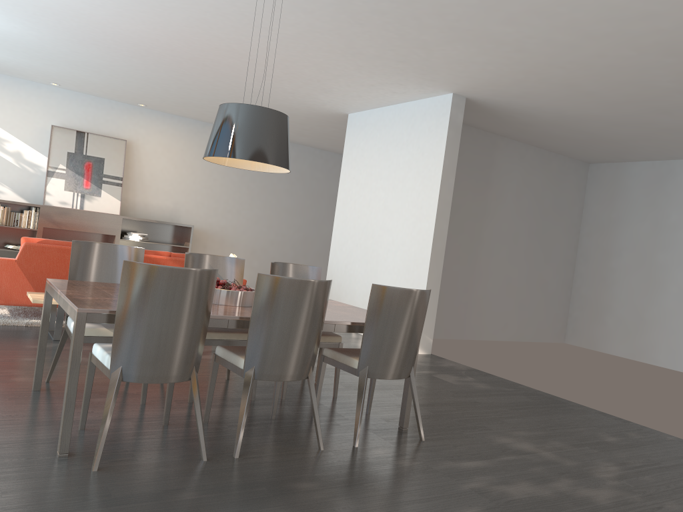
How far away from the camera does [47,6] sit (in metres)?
5.92

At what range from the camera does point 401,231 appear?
757cm

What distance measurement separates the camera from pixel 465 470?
3355 mm

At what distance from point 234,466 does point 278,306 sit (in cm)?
83

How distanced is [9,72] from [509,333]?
8884 millimetres

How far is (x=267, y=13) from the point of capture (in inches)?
209

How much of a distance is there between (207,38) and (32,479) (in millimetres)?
4911

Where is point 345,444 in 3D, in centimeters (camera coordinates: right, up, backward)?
(2, -115, -352)

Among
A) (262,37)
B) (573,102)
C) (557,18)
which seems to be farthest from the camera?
(573,102)

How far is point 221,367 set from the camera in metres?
5.06

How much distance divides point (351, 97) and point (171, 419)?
5.47m

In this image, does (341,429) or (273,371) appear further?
(341,429)

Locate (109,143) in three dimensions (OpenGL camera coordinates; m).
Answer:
(-4.03, 1.86, -10.25)

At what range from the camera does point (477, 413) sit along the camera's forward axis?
4.68 metres

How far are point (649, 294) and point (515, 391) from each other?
4698 mm

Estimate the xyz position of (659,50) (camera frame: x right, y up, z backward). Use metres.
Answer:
(2.66, 1.68, -4.95)

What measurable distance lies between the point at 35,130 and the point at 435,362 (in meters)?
7.57

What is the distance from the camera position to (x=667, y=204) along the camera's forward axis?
9.06m

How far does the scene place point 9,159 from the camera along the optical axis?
9589 mm

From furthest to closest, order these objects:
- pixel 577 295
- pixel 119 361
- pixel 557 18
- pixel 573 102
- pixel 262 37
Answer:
pixel 577 295
pixel 573 102
pixel 262 37
pixel 557 18
pixel 119 361

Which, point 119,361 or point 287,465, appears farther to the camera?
point 287,465

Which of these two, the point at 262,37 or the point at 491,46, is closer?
the point at 491,46

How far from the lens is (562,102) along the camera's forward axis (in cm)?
682
